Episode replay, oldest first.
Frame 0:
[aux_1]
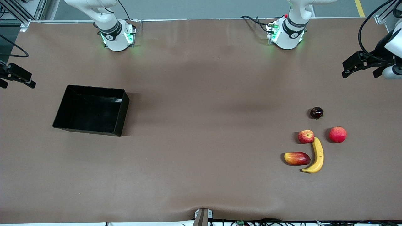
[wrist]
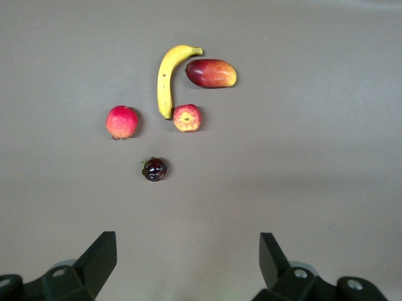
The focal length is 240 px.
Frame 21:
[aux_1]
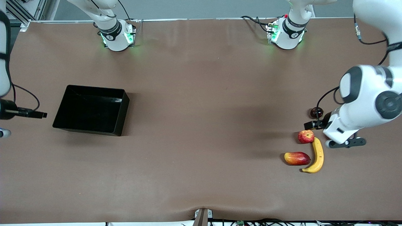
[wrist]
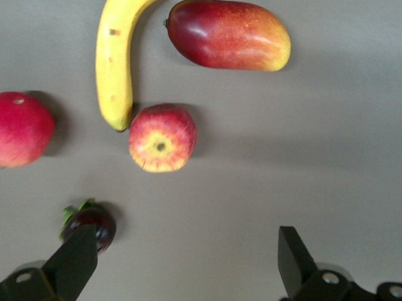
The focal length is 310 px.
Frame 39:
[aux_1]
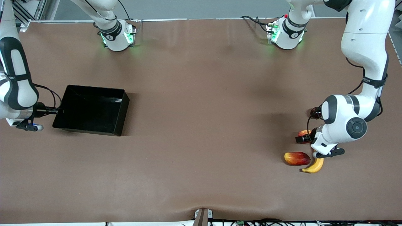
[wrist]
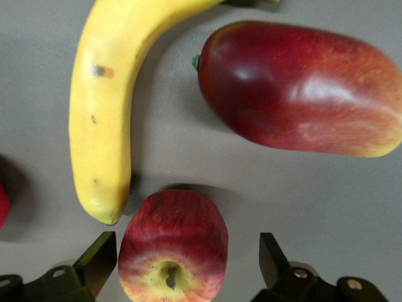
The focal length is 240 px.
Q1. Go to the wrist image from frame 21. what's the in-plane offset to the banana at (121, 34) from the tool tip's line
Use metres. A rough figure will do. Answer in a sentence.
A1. Translate 0.07 metres left and 0.14 metres up.

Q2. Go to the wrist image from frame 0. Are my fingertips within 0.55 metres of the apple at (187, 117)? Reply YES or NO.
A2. YES

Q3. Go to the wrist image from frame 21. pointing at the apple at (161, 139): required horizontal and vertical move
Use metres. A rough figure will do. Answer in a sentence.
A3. Go 0.03 metres left and 0.04 metres up.

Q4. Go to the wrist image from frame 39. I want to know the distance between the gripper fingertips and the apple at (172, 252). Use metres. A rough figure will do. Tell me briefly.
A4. 0.04 metres.

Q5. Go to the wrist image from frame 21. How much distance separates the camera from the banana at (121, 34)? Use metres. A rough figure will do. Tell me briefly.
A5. 0.30 metres or so.

